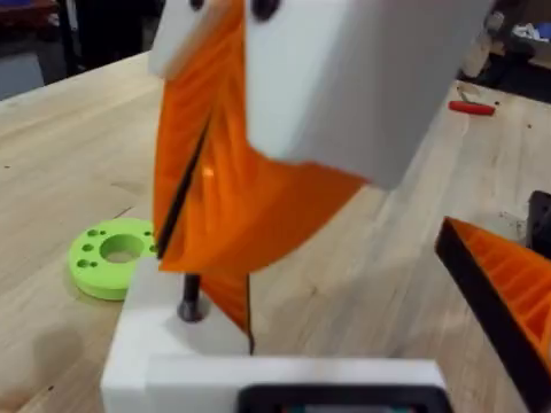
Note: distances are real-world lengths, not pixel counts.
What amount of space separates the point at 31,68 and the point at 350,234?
1.386m

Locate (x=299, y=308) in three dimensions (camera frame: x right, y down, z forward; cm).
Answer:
(2.0, 8.8, 36.4)

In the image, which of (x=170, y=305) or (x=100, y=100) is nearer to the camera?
(x=170, y=305)

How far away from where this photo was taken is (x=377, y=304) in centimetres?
38.0

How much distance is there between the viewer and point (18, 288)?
1.103 feet

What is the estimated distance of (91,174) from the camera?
474 mm

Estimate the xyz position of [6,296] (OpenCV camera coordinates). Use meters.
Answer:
(-0.220, 0.074, 0.327)

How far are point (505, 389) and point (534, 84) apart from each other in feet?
5.055

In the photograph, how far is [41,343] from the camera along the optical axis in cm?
30.0

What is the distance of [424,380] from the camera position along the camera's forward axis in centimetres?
9.7

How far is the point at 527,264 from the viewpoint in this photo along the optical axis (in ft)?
0.361

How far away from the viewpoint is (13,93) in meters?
1.364

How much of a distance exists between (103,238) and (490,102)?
75.0 centimetres

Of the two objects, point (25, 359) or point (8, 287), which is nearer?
point (25, 359)

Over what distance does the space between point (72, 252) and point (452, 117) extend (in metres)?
0.649

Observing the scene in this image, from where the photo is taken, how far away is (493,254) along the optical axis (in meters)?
0.118

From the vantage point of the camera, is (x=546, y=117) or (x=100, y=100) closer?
(x=100, y=100)

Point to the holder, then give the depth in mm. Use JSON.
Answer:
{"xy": [158, 343], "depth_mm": 111}
